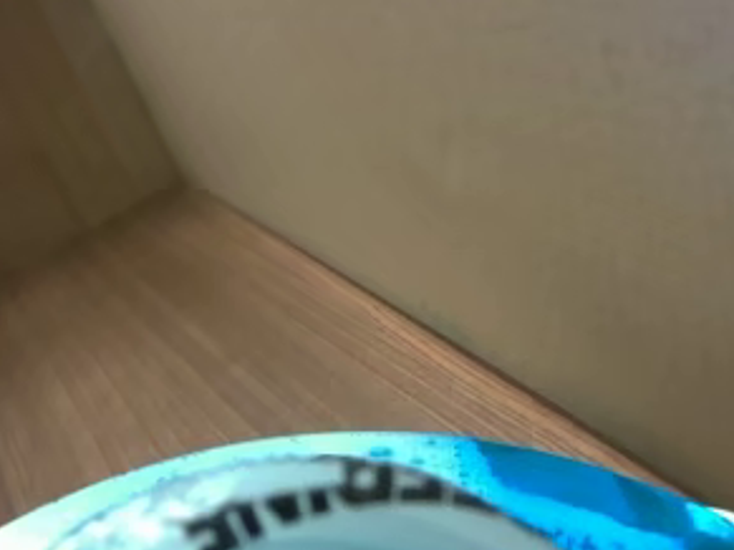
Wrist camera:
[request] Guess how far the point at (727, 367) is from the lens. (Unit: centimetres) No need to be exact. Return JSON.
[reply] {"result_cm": 24}
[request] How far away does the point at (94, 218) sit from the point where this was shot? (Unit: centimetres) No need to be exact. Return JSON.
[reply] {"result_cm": 85}
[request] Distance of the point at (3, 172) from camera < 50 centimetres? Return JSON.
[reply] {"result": false}
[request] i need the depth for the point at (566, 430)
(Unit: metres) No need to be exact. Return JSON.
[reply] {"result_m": 0.34}
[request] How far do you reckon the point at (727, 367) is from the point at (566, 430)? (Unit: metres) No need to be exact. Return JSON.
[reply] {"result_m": 0.11}
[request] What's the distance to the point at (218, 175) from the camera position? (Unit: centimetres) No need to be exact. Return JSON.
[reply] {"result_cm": 70}
